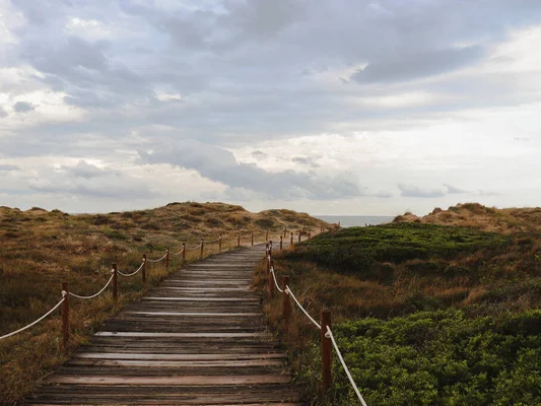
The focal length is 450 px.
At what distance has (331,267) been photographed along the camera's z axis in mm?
18348

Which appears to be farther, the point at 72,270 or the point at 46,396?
the point at 72,270

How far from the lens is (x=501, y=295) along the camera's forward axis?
36.4ft

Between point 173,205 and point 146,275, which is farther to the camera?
point 173,205

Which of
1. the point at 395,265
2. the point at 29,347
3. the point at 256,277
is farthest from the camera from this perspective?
the point at 395,265

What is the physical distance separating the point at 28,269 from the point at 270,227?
108 ft

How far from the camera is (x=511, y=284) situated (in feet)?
40.9

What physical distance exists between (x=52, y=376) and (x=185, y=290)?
726 centimetres

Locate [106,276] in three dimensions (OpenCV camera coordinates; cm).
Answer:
(-627, 281, 1703)

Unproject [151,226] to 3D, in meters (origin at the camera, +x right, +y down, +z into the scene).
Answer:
(-11.18, 2.26, 42.07)

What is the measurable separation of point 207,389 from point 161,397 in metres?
0.66

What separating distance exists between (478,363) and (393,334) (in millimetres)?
2105

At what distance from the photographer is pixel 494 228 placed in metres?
31.3

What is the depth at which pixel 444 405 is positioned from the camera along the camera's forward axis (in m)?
5.36

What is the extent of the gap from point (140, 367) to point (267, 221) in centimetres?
4306

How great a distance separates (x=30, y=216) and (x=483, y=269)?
4068 centimetres

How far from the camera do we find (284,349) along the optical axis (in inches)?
326

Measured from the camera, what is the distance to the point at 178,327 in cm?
1000

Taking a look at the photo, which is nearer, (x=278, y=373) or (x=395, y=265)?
(x=278, y=373)

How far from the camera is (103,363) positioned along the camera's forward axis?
7523 millimetres

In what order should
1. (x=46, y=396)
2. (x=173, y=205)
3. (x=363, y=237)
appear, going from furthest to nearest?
(x=173, y=205), (x=363, y=237), (x=46, y=396)

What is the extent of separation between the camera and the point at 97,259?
20000 millimetres

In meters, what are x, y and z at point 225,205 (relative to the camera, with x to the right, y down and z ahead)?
(-6.06, 0.36, 60.64)
